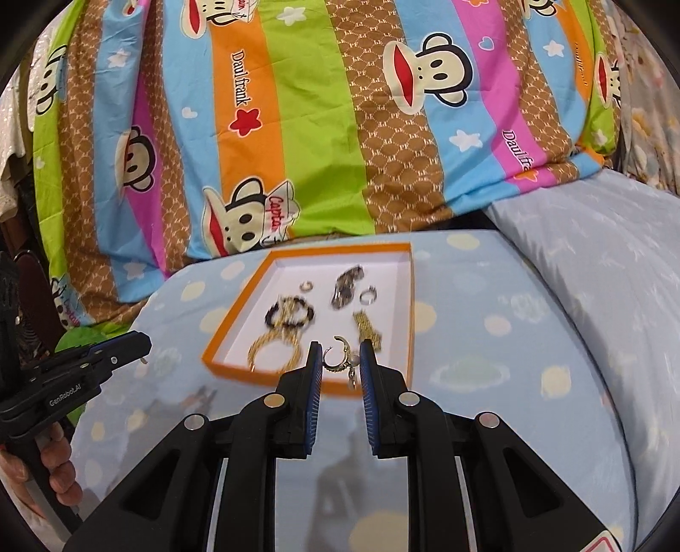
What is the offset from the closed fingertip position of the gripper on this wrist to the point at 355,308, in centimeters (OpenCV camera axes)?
(1.6, -1.0, 17.4)

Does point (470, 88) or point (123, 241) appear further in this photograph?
point (123, 241)

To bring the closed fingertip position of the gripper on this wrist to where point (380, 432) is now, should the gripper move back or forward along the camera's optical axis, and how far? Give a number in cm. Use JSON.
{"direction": "back", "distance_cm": 6.2}

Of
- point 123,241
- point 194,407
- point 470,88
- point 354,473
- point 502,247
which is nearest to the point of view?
point 354,473

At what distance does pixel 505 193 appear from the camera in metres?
0.374

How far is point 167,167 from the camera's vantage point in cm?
50.9

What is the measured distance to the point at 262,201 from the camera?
0.472 meters

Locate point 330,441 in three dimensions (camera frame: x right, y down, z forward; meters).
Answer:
(-0.009, 0.126, 0.185)

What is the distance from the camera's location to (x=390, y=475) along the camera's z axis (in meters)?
0.154

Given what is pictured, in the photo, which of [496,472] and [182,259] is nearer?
[496,472]

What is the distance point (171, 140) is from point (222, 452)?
0.671m

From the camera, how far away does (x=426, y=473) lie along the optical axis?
0.155ft

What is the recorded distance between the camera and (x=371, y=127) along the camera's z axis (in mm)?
433

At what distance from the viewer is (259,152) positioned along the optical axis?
0.446 metres

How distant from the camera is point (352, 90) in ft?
1.352

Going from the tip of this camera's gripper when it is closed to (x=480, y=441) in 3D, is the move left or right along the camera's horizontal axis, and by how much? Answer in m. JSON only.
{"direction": "right", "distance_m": 0.038}

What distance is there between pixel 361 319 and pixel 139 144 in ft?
2.332

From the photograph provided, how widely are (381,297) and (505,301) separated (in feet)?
0.487

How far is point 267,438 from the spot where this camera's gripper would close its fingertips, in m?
0.072

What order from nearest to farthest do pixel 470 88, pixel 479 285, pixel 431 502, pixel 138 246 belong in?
pixel 431 502
pixel 479 285
pixel 470 88
pixel 138 246

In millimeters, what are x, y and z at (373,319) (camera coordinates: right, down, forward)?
(35, 36, 285)

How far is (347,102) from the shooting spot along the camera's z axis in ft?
1.359

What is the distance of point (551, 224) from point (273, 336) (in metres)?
0.414

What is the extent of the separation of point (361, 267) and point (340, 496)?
0.266 m

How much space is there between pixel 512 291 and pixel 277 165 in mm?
440

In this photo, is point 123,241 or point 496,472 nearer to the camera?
point 496,472

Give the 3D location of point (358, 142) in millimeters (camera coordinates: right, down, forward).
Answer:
(31, -267, 437)
